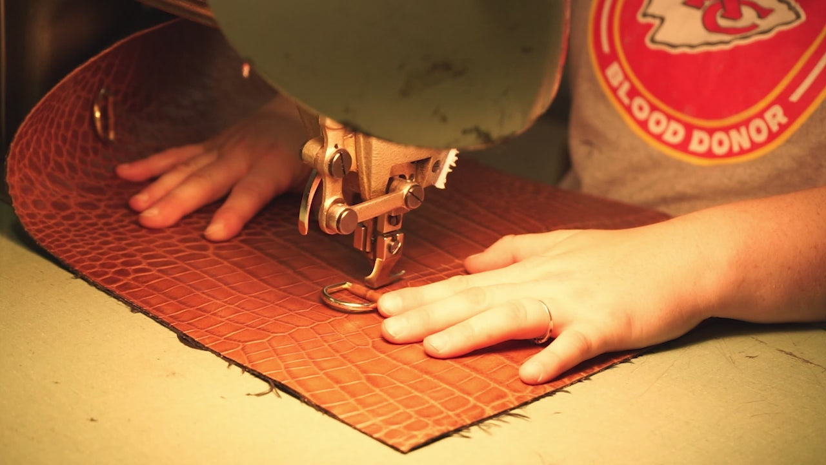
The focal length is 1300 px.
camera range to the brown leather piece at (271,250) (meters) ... 0.727
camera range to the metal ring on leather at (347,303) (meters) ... 0.661
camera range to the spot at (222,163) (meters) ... 0.782
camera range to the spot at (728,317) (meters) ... 0.674
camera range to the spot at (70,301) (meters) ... 0.659
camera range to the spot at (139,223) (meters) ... 0.744
